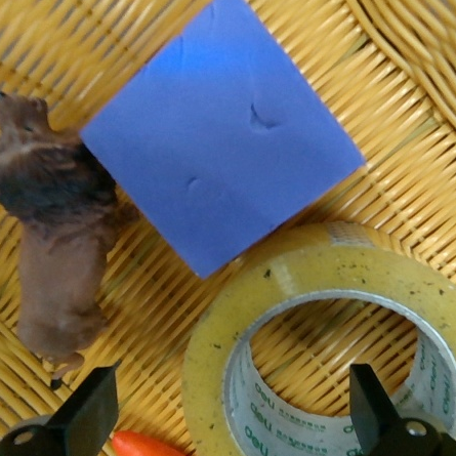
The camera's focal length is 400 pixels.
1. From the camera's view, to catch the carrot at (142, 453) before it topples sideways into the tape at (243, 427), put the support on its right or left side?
Right
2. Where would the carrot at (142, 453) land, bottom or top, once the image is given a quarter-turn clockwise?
Top
